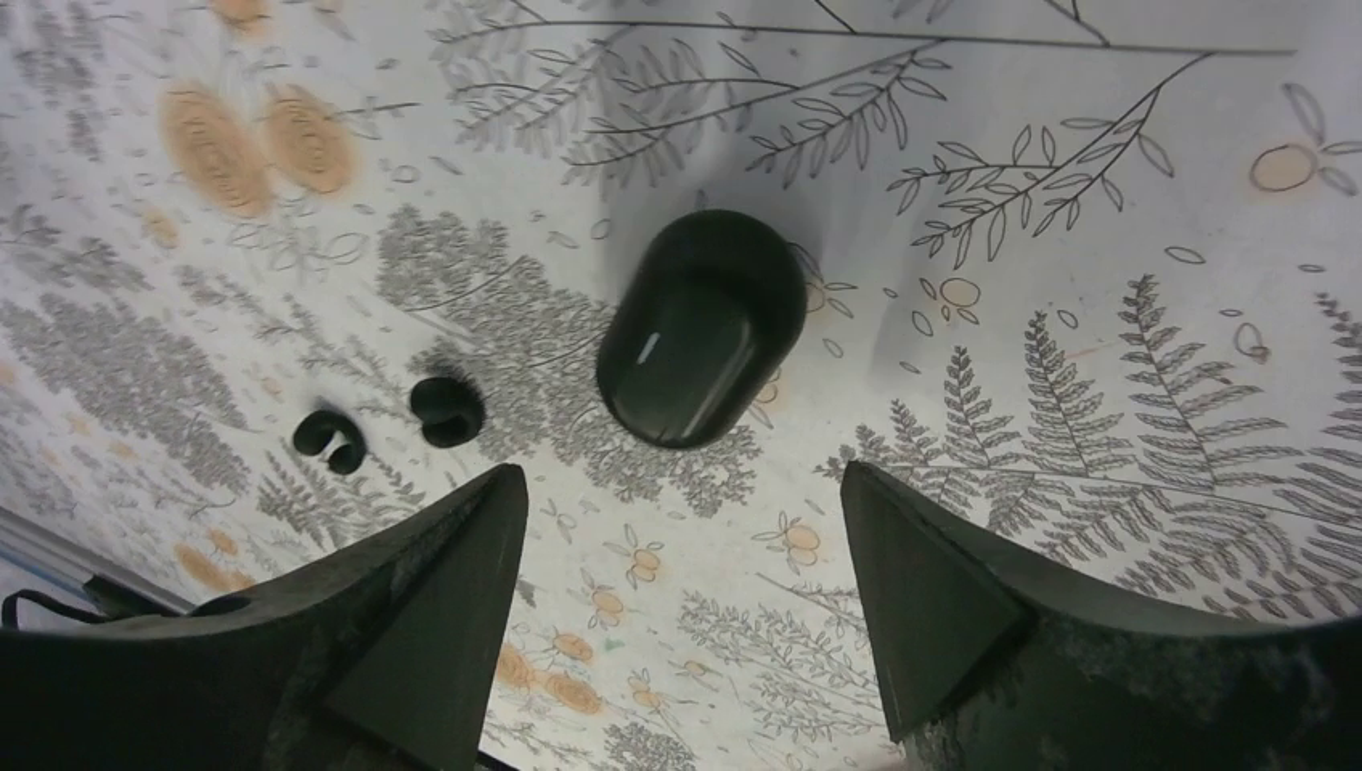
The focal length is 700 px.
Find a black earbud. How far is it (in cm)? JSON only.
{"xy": [328, 429], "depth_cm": 26.1}
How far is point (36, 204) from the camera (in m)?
0.26
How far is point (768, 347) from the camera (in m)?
0.15
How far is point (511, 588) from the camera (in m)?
0.14
